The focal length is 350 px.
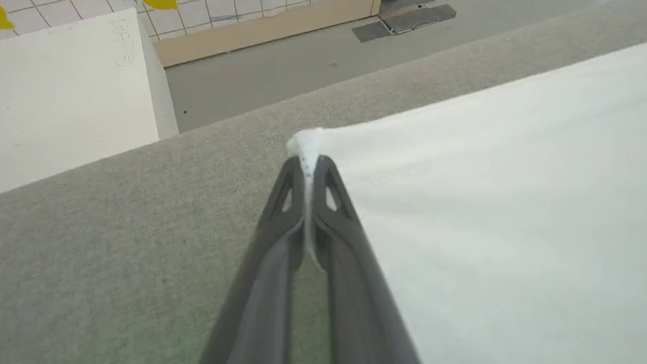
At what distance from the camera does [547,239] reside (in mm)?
151

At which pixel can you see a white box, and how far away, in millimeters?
[60, 93], 431 millimeters

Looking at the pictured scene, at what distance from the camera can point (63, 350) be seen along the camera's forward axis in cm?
11.4

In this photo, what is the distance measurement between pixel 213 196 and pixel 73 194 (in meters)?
0.07

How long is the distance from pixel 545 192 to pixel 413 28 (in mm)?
688

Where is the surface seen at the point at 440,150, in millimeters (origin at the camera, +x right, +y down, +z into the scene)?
(57, -16, 172)

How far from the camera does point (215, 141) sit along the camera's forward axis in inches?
6.43

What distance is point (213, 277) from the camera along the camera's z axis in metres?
0.13

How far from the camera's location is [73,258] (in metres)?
0.13

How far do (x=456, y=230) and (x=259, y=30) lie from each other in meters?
0.63

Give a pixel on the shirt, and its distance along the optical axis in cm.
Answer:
(538,199), 16.1 cm

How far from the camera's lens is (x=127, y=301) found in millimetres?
122

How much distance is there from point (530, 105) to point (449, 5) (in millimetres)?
742

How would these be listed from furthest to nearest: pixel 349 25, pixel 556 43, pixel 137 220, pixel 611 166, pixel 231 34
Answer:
pixel 349 25
pixel 231 34
pixel 556 43
pixel 611 166
pixel 137 220

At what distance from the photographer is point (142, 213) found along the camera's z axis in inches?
5.53

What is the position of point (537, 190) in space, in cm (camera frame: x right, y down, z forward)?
(9.7, 0.3, 16.4)

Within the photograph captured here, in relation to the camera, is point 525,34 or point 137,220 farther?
point 525,34

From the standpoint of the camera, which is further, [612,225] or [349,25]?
[349,25]

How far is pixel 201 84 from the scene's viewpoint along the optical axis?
25.37 inches
